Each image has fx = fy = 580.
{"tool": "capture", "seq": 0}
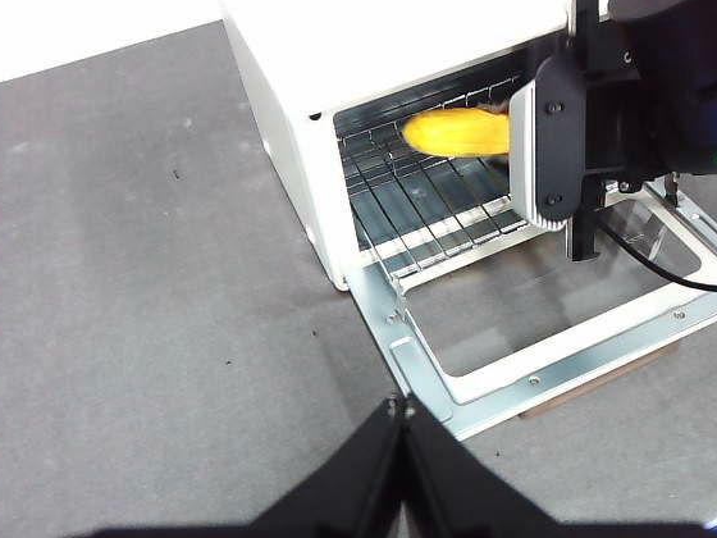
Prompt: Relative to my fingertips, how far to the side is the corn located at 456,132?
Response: 3.7 centimeters right

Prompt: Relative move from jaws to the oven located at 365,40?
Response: 2.3 centimeters left, 9.2 centimeters up, 28.8 centimeters forward

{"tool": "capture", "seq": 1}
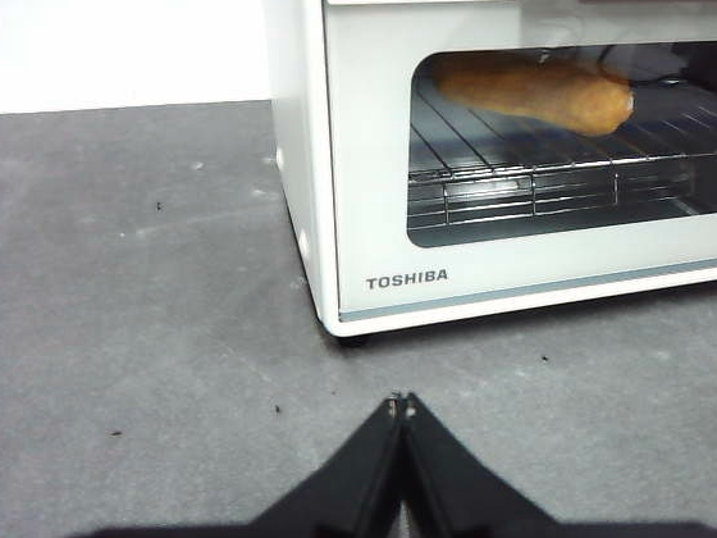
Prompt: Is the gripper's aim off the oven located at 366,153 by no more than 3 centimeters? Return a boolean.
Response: False

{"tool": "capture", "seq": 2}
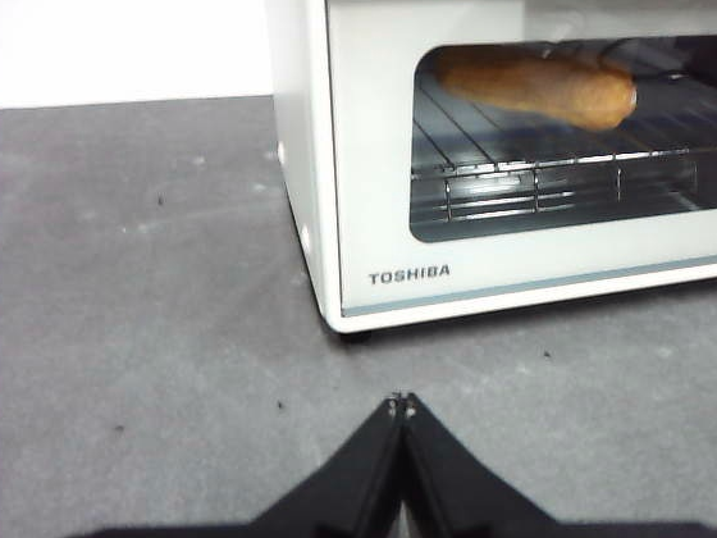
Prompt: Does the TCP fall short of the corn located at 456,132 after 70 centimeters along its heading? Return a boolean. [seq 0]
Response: False

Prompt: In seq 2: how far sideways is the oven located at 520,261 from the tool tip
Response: 6.0 centimeters right

